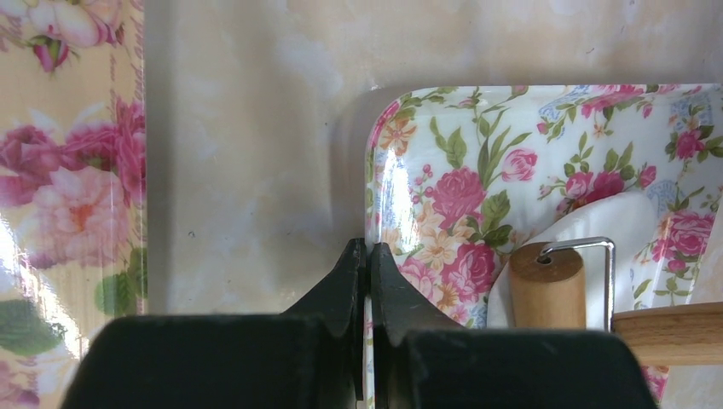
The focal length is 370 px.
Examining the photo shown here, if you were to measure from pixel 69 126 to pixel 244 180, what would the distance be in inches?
2.02

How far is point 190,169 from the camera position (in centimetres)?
12.3

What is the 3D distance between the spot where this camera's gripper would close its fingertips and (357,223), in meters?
0.01

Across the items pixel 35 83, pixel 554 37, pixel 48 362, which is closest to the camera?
pixel 35 83

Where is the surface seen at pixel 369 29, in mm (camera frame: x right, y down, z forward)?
(1, -62, 130)

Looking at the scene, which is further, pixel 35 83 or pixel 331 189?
pixel 331 189

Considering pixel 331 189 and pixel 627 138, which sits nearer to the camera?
pixel 331 189

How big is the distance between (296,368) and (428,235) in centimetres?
13.4

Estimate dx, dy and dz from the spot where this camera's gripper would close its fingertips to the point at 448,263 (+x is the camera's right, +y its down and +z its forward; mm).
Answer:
(37, 8, 20)

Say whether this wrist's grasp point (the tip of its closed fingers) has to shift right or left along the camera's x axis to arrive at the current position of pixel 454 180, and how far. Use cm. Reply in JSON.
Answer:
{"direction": "right", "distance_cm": 3.7}

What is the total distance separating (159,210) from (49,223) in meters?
0.03

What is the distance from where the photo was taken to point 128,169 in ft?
0.35

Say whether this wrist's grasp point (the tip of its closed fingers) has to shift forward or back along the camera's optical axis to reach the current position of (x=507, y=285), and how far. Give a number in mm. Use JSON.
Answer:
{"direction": "forward", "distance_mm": 27}

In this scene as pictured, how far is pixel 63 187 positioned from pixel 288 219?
0.07 m

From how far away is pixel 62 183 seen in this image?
0.11 meters

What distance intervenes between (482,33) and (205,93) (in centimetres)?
10.7

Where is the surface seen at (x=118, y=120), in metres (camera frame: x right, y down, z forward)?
(-0.072, -0.024, 0.105)

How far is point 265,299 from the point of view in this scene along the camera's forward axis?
14.6cm

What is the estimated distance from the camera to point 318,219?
0.472 feet

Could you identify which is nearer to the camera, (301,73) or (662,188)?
(301,73)

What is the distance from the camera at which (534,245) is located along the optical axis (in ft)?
0.57

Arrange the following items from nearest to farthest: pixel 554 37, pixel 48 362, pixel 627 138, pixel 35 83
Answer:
1. pixel 35 83
2. pixel 48 362
3. pixel 554 37
4. pixel 627 138

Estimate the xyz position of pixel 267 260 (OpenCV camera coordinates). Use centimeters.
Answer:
(-3.9, 2.1, 14.2)

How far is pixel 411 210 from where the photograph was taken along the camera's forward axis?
6.13 inches

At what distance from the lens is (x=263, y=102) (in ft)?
0.41

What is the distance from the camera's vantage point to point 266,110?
0.413 ft

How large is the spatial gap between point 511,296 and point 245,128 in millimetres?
140
